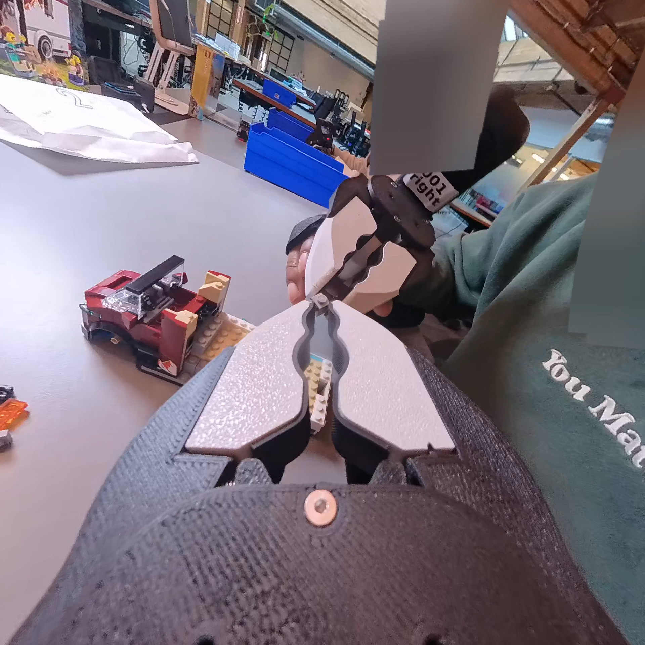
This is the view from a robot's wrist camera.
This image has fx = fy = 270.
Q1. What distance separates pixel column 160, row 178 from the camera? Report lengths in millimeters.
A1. It's roughly 407 mm from the lens.

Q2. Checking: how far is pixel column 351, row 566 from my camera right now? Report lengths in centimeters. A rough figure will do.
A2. About 4 cm from the camera.

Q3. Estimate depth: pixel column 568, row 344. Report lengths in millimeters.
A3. 211 mm or so.

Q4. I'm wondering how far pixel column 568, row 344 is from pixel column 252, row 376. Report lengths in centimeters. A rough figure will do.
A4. Around 25 cm.

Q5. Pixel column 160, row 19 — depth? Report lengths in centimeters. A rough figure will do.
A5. Approximately 71 cm.

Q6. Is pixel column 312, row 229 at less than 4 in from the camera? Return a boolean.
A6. false

